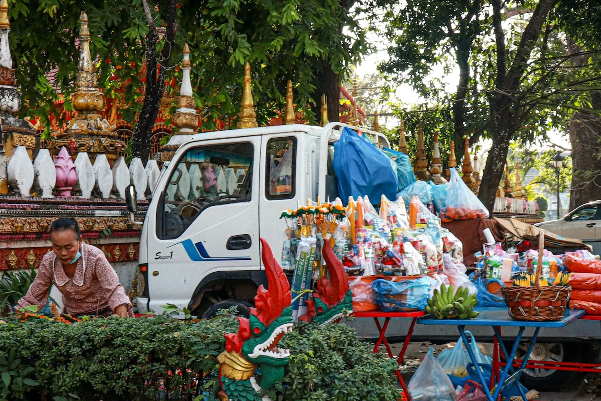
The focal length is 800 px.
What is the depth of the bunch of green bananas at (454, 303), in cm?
529.3
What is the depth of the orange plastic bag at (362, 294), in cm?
562.1
